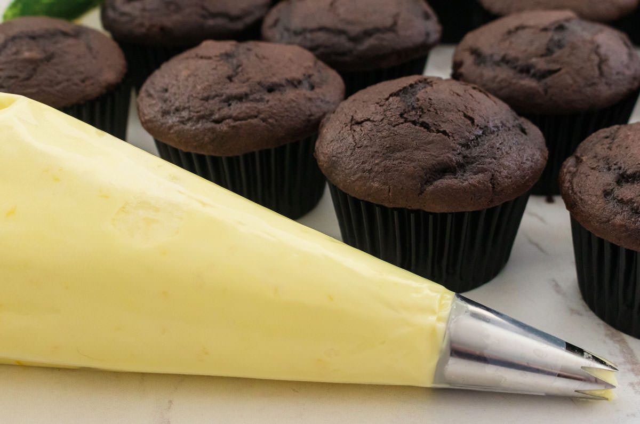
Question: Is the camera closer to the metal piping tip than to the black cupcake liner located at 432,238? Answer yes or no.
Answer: Yes

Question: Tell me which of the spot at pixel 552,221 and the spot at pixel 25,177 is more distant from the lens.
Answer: The spot at pixel 552,221

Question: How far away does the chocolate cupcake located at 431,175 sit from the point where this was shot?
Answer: 275 mm

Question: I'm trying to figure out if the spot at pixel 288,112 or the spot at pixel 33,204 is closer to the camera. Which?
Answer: The spot at pixel 33,204

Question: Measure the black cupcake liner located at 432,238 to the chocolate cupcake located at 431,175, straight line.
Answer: 23 mm

